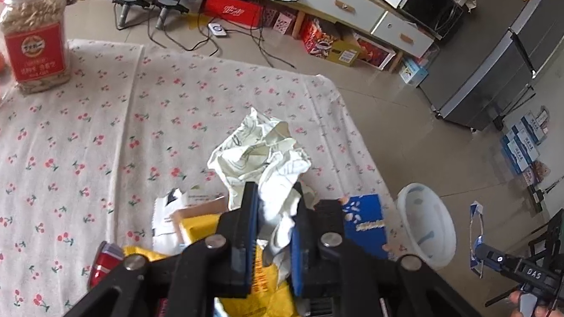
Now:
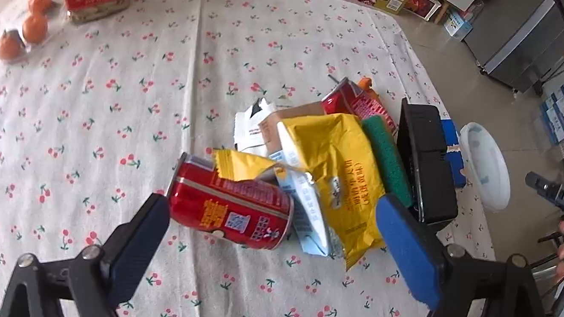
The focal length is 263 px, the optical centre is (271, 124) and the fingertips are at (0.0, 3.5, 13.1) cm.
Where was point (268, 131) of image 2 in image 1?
[176, 224]
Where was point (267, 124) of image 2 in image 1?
[175, 218]
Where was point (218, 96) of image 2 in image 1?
[141, 182]
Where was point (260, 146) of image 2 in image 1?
[172, 234]
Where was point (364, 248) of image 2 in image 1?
out of view
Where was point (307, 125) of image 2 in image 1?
[204, 225]
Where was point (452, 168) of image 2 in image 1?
[372, 247]
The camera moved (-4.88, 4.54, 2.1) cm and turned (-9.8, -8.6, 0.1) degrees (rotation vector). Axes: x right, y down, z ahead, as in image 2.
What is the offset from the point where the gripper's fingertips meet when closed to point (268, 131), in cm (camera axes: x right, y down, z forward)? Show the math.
Match in image 1: (176, 224)
Lens distortion: too large to triangulate
Depth by eye ≈ 20.9 cm
Right of the camera = (x − centre x) × depth ÷ focal length = (268 − 271) × 20.9 ÷ 263 = -0.2 cm
Down from the camera = (y − centre y) × depth ÷ focal length = (131 − 124) × 20.9 ÷ 263 = 0.6 cm
Offset = (right, down, depth) − fingertips = (-0.2, 0.6, 20.9) − (0.0, 3.5, 13.1) = (-0.2, -2.9, 7.8) cm
Between the fingers? no
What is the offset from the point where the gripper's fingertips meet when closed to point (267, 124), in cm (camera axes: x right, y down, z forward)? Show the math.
Match in image 1: (175, 218)
Lens distortion: too large to triangulate
Depth by eye ≈ 20.6 cm
Right of the camera = (x − centre x) × depth ÷ focal length = (267 − 271) × 20.6 ÷ 263 = -0.3 cm
Down from the camera = (y − centre y) × depth ÷ focal length = (124 − 124) × 20.6 ÷ 263 = 0.0 cm
Offset = (right, down, depth) − fingertips = (-0.3, 0.0, 20.6) − (0.0, 3.5, 13.1) = (-0.3, -3.5, 7.5) cm
Between the fingers? no
